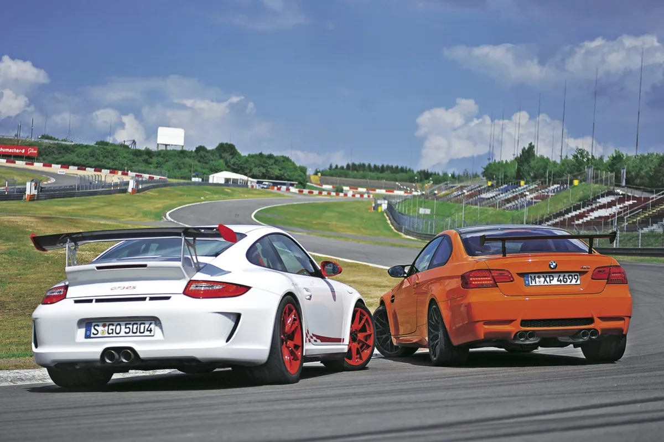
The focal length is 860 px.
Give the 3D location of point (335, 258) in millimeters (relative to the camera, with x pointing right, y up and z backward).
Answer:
(137, -1437, -32750)

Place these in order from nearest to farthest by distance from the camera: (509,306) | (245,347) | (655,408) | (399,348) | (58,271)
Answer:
1. (655,408)
2. (245,347)
3. (509,306)
4. (399,348)
5. (58,271)

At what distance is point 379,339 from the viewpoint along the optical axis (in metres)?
11.1

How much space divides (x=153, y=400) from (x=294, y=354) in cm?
144

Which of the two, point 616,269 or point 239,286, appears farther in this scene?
point 616,269

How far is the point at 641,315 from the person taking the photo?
51.0ft

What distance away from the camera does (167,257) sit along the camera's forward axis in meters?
7.11

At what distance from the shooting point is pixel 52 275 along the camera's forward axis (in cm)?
2272

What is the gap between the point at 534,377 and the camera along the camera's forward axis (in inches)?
281

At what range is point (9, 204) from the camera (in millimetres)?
55062

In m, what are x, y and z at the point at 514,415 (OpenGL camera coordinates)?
(1.04, -1.11, -4.89)

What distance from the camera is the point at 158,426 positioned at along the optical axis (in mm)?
4867

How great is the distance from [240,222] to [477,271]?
162ft

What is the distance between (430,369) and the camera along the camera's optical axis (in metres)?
8.39

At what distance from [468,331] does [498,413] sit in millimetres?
3214

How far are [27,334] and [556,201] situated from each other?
176ft

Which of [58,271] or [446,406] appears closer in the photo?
[446,406]

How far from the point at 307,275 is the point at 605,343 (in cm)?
310

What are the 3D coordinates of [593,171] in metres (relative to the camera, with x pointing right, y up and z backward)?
(19.68, 3.71, -64.56)

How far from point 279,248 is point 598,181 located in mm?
59082

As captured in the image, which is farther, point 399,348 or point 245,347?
point 399,348

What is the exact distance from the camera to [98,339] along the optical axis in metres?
6.64

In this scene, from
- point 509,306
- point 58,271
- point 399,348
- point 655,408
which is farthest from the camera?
point 58,271
